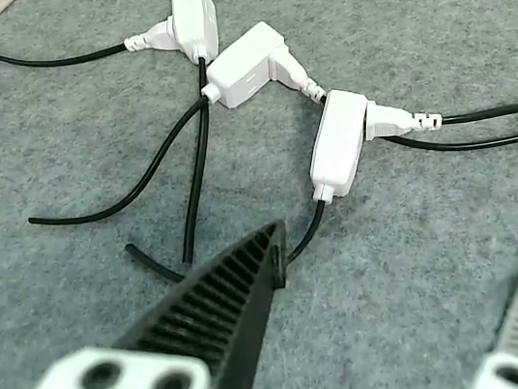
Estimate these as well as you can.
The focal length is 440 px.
From this photo, how wide is the white plug at x=338, y=145? No need to be exact.
about 0.02 metres

